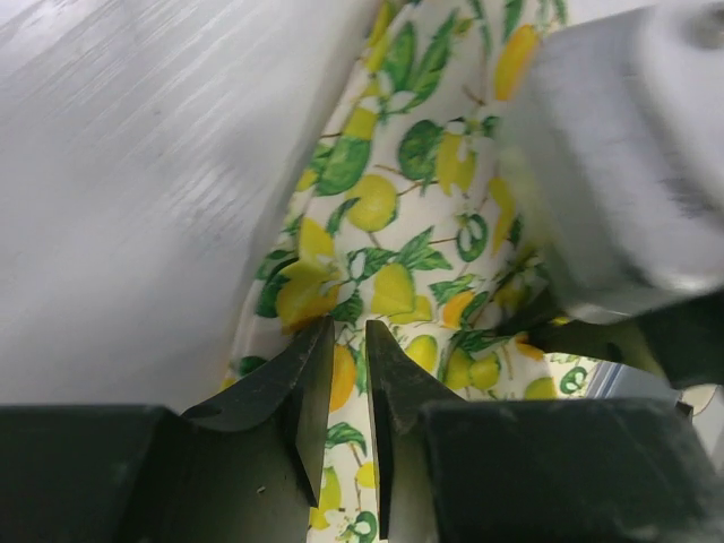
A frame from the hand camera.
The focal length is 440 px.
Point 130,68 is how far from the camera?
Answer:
Around 4 in.
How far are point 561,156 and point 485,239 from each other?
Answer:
Around 4 in.
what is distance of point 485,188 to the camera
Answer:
Around 7 in.
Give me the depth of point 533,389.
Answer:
Around 8 in.
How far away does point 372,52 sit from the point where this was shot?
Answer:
Around 5 in.
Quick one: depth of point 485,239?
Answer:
Around 7 in.
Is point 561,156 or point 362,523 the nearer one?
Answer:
Point 561,156.
